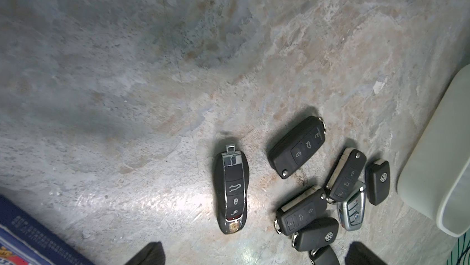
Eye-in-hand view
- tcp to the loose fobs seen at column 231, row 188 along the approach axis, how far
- Roughly 6 cm ahead of the tips.
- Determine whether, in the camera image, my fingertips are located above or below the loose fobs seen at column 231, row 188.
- In the camera image, the fingertips are below the loose fobs seen at column 231, row 188.
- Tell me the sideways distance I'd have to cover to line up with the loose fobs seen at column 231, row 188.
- About 2 cm left.
